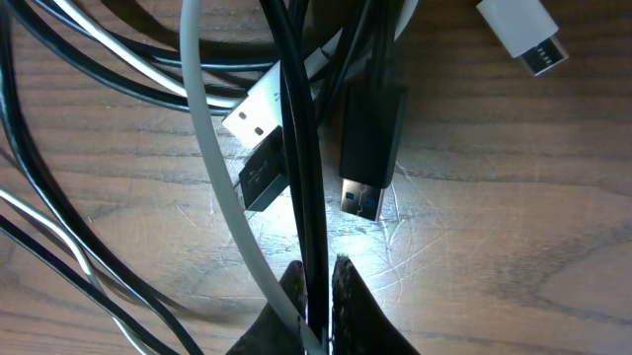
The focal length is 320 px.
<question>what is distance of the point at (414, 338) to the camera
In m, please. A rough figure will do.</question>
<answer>Around 0.14 m.</answer>
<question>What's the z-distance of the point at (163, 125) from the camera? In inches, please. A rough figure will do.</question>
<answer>About 4 in from the camera.</answer>
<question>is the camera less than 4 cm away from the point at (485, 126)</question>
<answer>no</answer>
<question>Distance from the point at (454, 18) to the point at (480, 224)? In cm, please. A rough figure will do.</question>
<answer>I'd say 7 cm.</answer>
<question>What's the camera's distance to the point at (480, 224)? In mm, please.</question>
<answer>About 111 mm.</answer>
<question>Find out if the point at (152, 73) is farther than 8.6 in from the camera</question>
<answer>no</answer>
